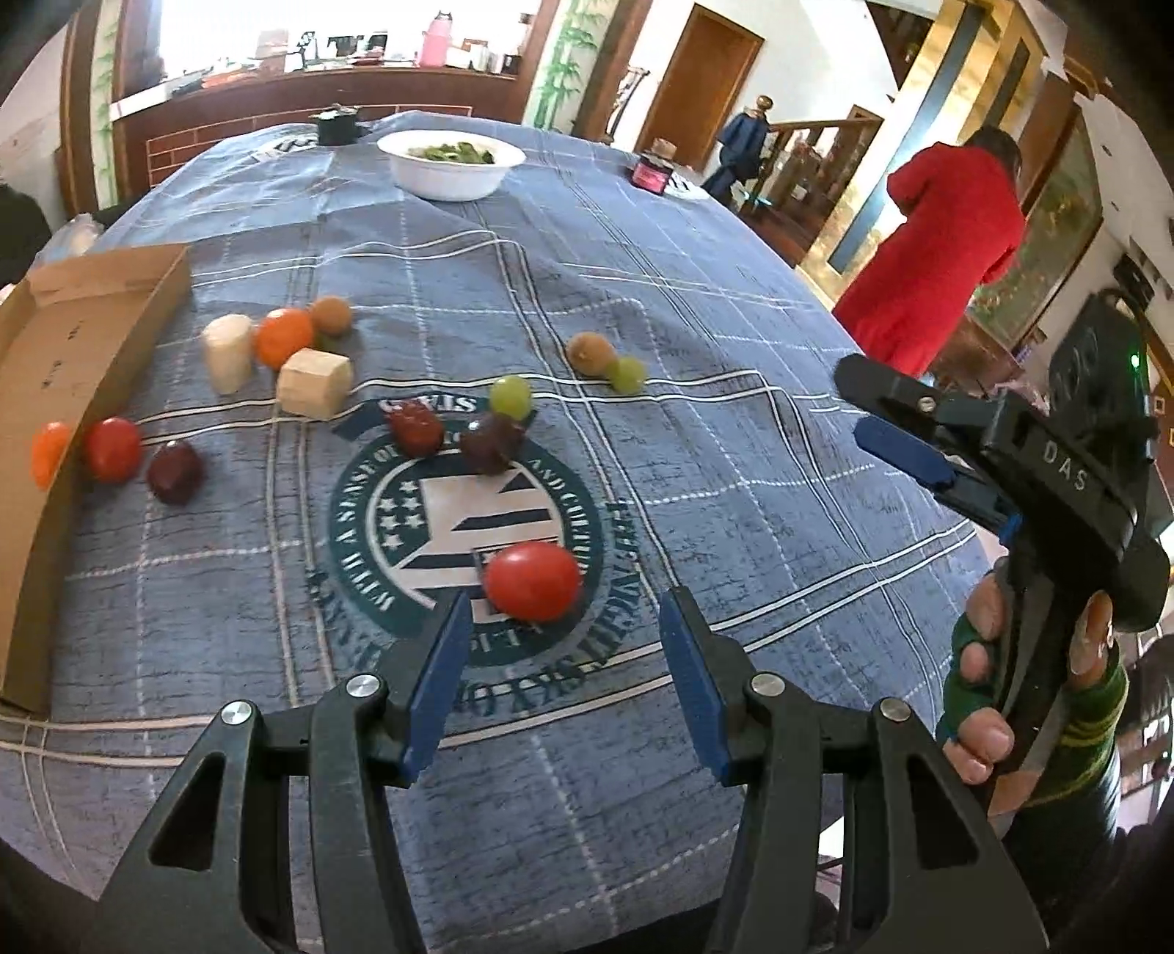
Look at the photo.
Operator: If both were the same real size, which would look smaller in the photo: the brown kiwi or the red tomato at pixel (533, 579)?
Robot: the brown kiwi
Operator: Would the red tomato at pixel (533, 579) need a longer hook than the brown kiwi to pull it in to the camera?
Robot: no
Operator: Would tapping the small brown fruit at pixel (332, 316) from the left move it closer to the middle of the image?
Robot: yes
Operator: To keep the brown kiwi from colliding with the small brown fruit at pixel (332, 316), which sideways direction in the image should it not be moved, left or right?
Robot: left
